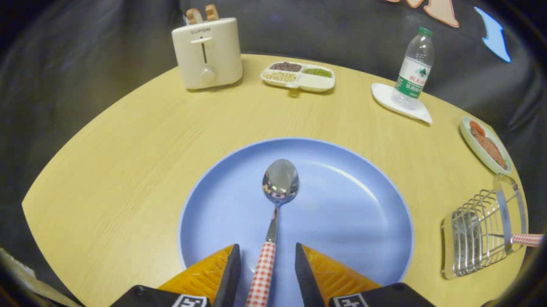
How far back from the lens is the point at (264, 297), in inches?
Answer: About 3.7 in.
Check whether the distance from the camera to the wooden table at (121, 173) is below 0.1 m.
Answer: no
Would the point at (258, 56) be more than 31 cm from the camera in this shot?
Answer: yes
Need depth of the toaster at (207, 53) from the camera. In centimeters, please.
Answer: Roughly 32.5 cm from the viewpoint.
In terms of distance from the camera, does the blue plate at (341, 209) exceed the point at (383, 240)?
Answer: yes
